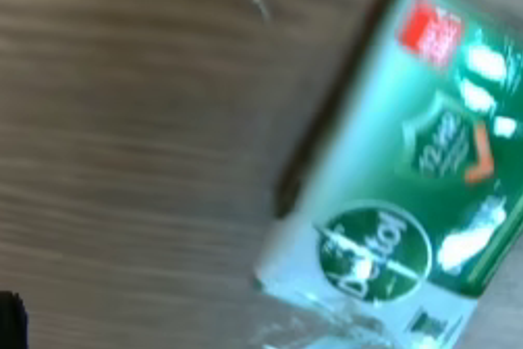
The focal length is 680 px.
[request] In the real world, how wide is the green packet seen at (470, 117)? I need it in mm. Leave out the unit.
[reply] 52
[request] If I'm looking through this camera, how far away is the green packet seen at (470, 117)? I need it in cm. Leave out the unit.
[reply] 15.1
